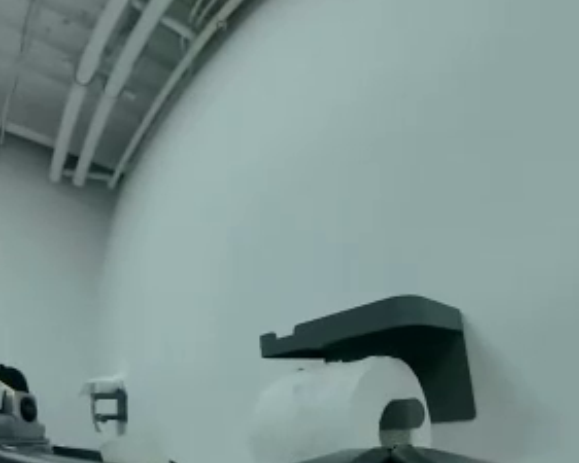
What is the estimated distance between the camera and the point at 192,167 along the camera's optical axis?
3.203 feet

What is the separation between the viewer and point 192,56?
1485 millimetres

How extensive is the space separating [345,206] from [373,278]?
111 millimetres

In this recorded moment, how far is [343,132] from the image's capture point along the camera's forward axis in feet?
1.483

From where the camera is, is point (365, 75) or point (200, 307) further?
point (200, 307)

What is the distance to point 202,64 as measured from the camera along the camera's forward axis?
151.6 centimetres

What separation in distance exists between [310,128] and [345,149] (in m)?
0.114

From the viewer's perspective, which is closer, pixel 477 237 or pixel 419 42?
pixel 477 237

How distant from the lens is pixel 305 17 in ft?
2.501

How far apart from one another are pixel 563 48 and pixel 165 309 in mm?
916

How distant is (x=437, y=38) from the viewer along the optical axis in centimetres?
37.4

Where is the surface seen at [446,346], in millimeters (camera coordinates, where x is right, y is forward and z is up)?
(131, 230, -99)

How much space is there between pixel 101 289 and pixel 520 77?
85.83 inches

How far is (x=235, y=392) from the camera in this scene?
1.521ft

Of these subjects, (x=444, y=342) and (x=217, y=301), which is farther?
(x=217, y=301)

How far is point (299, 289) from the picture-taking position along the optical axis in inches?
16.19

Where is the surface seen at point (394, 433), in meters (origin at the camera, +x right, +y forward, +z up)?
(0.065, 0.176, -0.139)

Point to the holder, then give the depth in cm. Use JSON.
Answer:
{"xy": [382, 332], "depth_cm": 19.6}
